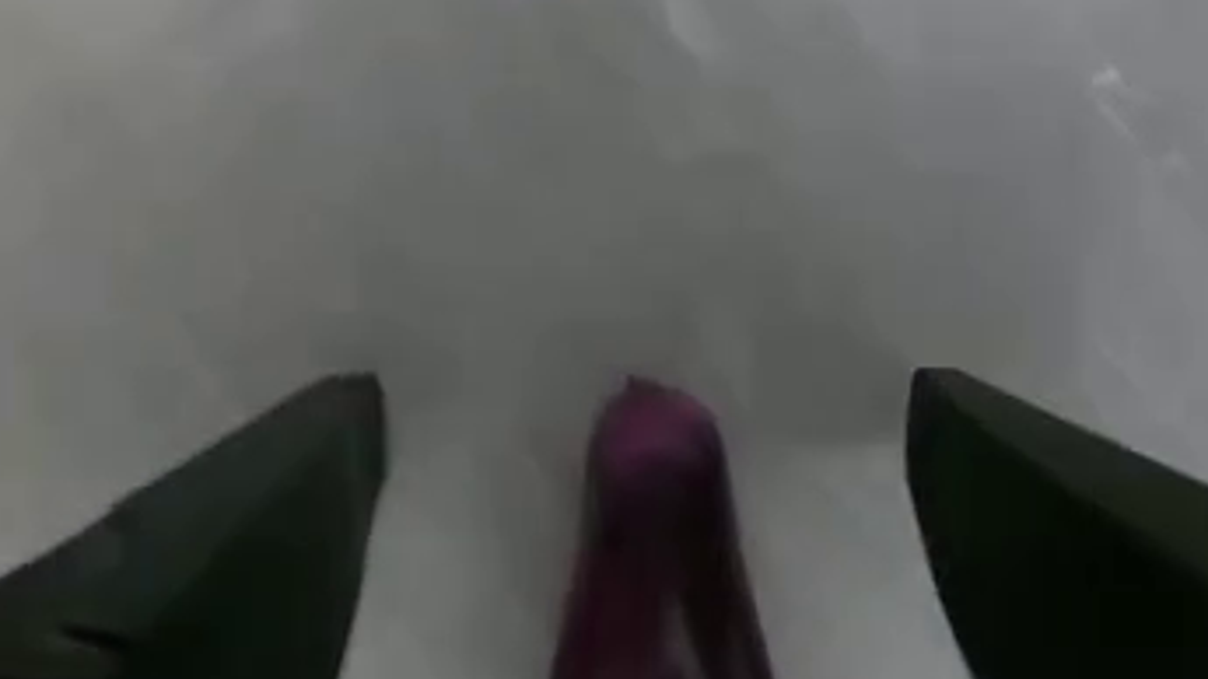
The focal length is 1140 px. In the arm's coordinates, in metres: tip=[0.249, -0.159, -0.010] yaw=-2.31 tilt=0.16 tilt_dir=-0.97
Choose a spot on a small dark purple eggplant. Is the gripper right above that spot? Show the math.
Small dark purple eggplant: pixel (660, 614)
Spot straight below the gripper: (646, 412)
Error right in the picture ≈ 0.000 m
Error up in the picture ≈ -0.016 m
Picture right, in the arm's axes = (cos(yaw), sin(yaw)) = (cos(-2.31), sin(-2.31)) = (-0.674, -0.739)
Picture up, in the arm's axes = (-sin(yaw), cos(yaw)) = (0.739, -0.674)
Move = error right × picture right + error up × picture up = 0.000 × (-0.674, -0.739) + (-0.016) × (0.739, -0.674) = (-0.012, 0.011) m
Target = tip + move = (0.249, -0.159) + (-0.012, 0.011) = (0.237, -0.148) m
Length of the move = √((-0.012)² + 0.011²) = 0.016 m
Lined up (within 0.02 m)? 0.016 < 0.02, so yes
